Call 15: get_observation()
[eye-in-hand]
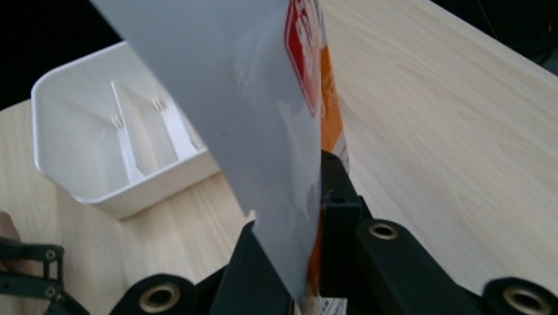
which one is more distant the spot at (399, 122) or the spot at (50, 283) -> The spot at (399, 122)
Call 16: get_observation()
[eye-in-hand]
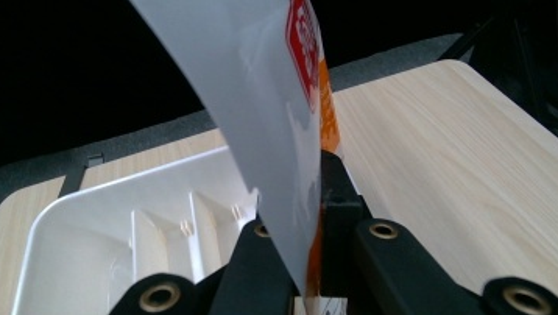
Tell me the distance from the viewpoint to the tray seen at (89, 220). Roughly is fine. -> 28 cm
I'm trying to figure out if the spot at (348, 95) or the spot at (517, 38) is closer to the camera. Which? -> The spot at (348, 95)
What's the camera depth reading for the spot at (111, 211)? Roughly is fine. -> 28 cm
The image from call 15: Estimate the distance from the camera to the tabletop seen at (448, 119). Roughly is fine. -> 34 cm
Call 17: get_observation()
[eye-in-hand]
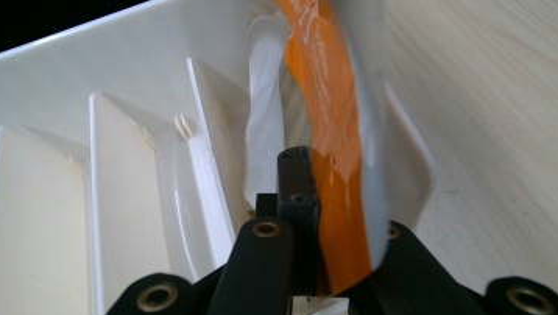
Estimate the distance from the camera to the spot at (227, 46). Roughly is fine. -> 18 cm
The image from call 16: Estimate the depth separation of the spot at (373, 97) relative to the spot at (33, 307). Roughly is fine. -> 20 cm
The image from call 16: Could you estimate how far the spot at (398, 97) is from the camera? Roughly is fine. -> 42 cm
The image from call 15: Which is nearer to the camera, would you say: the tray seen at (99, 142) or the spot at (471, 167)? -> The spot at (471, 167)
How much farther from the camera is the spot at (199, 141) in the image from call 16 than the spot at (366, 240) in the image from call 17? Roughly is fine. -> 35 cm
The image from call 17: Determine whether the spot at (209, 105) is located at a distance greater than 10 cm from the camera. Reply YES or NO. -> YES
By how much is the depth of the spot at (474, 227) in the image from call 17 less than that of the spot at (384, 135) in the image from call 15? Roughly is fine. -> 17 cm
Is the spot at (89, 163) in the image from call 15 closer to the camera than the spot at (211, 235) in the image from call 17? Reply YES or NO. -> NO
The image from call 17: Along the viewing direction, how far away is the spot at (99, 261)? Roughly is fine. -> 13 cm
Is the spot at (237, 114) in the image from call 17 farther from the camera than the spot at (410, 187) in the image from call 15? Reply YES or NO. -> NO
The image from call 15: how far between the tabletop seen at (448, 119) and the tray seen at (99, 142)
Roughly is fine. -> 37 cm
